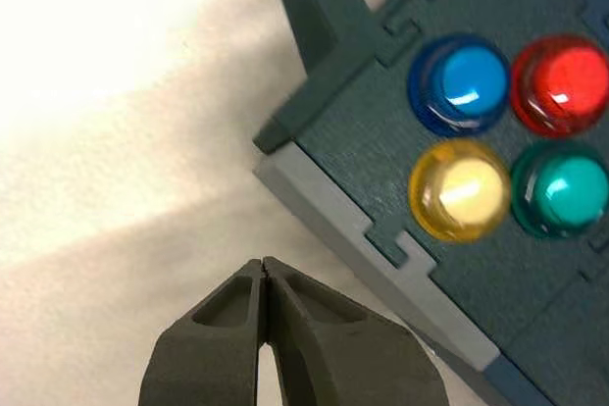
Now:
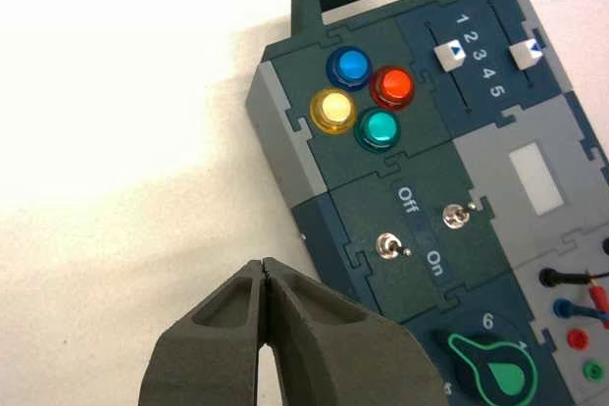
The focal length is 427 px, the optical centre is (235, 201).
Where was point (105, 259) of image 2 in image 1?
[55, 352]
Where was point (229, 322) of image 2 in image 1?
on the gripper
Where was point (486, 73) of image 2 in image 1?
out of view
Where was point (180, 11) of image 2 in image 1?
out of view
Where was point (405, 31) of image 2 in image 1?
out of view
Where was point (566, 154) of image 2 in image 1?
out of view
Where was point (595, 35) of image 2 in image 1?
out of view
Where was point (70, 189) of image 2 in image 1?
out of view
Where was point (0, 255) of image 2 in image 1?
out of view
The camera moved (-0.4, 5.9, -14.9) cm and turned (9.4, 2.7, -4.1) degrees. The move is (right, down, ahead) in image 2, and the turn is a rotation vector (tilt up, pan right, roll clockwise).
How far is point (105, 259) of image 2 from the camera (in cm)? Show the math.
Same point in image 1: (55, 352)
Lens distortion: small
Corrected for the turn = (55, 352) rotated by (-9.4, -2.7, 4.1) degrees = (2, 425)
Disparity in y = 425 - 259 = 166 px
Pixels from centre = 425 - 201 = 224 px
Depth = (focal length * move down - pixels from centre * move ahead) / disparity = (427 * 5.9 - 224 * (-14.9)) / 166 = (2519.3 - (-3337.6)) / 166 = 5856.9 / 166 = 35.3 cm
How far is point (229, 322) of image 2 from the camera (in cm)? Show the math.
Same point in image 1: it moves with the camera, so can't triangulate
Estimated depth ~ 9.0 cm
